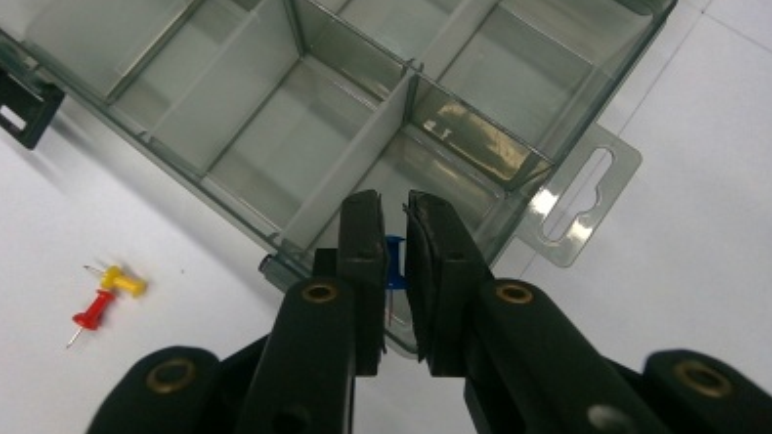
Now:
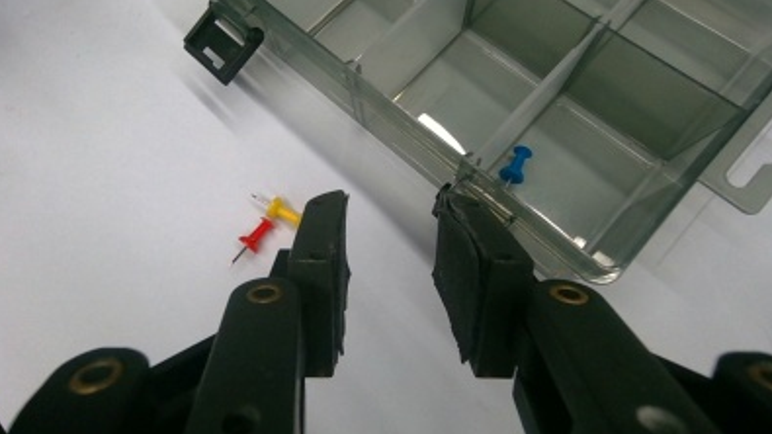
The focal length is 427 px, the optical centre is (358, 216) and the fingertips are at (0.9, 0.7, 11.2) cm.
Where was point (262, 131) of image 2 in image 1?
[93, 188]
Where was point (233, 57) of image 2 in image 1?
[34, 117]
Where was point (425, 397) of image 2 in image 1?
out of view
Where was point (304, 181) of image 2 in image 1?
[144, 244]
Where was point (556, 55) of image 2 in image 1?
[385, 90]
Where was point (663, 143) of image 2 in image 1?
[506, 175]
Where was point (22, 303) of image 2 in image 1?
out of view
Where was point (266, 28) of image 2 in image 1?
[59, 86]
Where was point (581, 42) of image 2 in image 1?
[397, 85]
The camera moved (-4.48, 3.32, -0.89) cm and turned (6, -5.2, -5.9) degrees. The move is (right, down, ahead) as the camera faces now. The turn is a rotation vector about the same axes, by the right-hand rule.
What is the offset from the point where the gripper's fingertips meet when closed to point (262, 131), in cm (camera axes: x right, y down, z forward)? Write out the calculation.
Same point in image 1: (93, 188)
Lens distortion: small
With the camera's turn undone = (93, 188) rotated by (-6, 5.2, 5.9) degrees = (147, 209)
Shift in x = 147 - 262 = -115 px
Pixels from centre = 147 - 358 = -211 px
Depth = (focal length · move right - pixels from centre · move ahead) / shift = (427 · (-4.48) - (-211) · (-0.89)) / (-115) = (-1912.96 - 187.79) / (-115) = -2100.75 / (-115) = 18.3 cm
Right of the camera = (x - centre x) · depth / focal length = (262 - 358) · 18.3 / 427 = -4.1 cm
Down from the camera = (y - centre y) · depth / focal length = (131 - 216) · 18.3 / 427 = -3.6 cm
Offset = (right, down, depth) - fingertips = (-4.1, -3.6, 18.3) - (0.9, 0.7, 11.2) = (-5.0, -4.3, 7.1) cm
Between the fingers? no
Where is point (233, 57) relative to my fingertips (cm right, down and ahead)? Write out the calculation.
Same point in image 1: (34, 117)
Lens distortion: small
With the camera's turn undone = (34, 117) rotated by (-6, 5.2, 5.9) degrees = (106, 139)
Shift in x = 106 - 233 = -127 px
Pixels from centre = 106 - 358 = -252 px
Depth = (focal length · move right - pixels from centre · move ahead) / shift = (427 · (-4.48) - (-252) · (-0.89)) / (-127) = (-1912.96 - 224.28) / (-127) = -2137.24 / (-127) = 16.8 cm
Right of the camera = (x - centre x) · depth / focal length = (233 - 358) · 16.8 / 427 = -4.9 cm
Down from the camera = (y - centre y) · depth / focal length = (57 - 216) · 16.8 / 427 = -6.3 cm
Offset = (right, down, depth) - fingertips = (-4.9, -6.3, 16.8) - (0.9, 0.7, 11.2) = (-5.8, -7.0, 5.6) cm
Between the fingers? no
